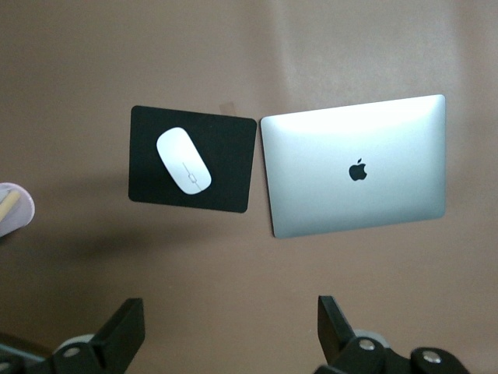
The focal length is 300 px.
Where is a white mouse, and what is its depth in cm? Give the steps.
Pixel: (179, 153)
Edges: (166, 131), (199, 191)
Span in pixels = sqrt((199 - 166)^2 + (191 - 131)^2) = 68 px
Physical span: about 11.1 cm
Depth = focal length * physical span / span in pixels = 300 * 11.1 / 68 = 49.0 cm
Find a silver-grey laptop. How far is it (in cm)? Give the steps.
Pixel: (355, 167)
Edges: (266, 178), (444, 155)
Span in pixels = sqrt((444 - 266)^2 + (178 - 155)^2) = 179 px
Physical span: about 30.1 cm
Depth = focal length * physical span / span in pixels = 300 * 30.1 / 179 = 50.4 cm
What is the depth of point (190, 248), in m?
0.539
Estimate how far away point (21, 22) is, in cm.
45.8
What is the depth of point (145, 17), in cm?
45.8
